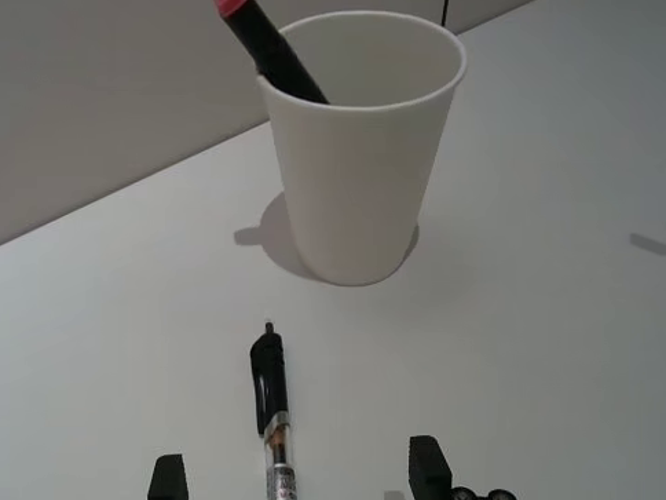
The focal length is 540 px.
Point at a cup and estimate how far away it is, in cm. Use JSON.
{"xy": [358, 153], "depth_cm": 21.4}
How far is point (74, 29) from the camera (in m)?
0.29
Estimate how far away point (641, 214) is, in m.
0.32
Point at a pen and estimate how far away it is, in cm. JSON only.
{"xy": [266, 354], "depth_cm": 25.3}
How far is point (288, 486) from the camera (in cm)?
21.4
